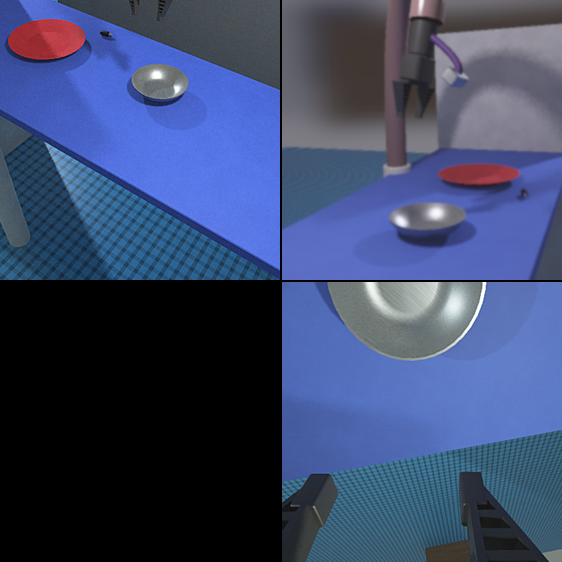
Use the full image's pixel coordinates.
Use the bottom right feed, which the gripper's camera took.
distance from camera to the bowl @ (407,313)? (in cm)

27.1 cm.

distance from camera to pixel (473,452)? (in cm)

178.8 cm.

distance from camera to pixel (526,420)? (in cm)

41.8 cm.

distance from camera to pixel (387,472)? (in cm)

184.2 cm.

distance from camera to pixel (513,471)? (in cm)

202.9 cm.

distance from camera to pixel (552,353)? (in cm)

32.7 cm.

